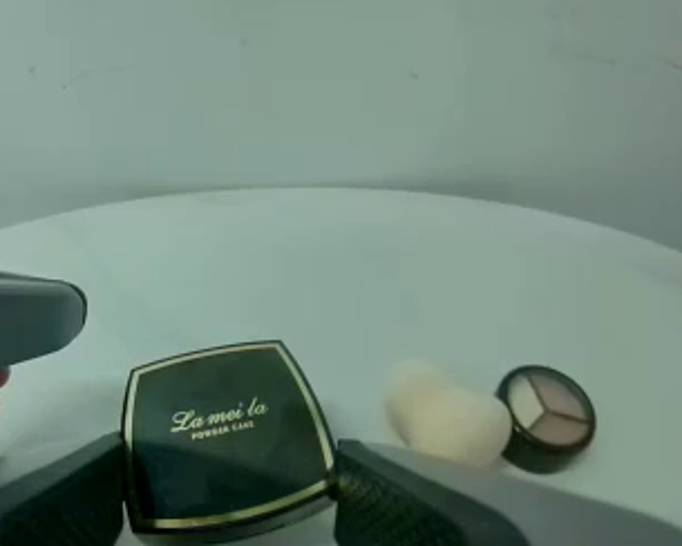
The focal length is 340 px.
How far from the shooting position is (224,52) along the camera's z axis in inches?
13.08

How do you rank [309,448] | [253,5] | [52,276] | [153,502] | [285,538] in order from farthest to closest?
1. [253,5]
2. [52,276]
3. [285,538]
4. [309,448]
5. [153,502]

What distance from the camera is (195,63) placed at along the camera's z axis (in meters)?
0.336

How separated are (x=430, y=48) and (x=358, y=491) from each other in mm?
400

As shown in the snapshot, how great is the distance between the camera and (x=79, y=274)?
0.252 meters

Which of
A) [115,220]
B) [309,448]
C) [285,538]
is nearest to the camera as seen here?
[309,448]

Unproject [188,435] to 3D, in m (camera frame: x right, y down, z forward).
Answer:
(-0.042, 0.048, 0.085)

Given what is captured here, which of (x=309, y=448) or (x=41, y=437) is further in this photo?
(x=41, y=437)

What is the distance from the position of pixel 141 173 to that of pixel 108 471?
446 mm

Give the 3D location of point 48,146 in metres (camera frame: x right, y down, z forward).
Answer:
(-0.431, -0.205, 0.372)

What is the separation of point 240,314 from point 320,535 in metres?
0.145

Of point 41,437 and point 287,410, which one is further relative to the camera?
point 41,437

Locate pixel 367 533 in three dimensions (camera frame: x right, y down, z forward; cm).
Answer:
(1.0, 6.4, 7.4)

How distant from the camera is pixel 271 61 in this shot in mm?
341

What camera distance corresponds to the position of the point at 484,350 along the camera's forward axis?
0.681 feet

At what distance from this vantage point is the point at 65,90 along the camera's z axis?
1.091 feet

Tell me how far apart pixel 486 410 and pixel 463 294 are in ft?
0.448

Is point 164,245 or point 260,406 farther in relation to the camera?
point 164,245

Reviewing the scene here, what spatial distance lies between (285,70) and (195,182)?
18.5 cm

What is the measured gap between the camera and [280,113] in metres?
0.373

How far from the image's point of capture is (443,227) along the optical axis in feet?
1.101

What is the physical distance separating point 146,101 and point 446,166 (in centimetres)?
37.8

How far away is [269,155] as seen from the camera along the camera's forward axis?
40.0 cm
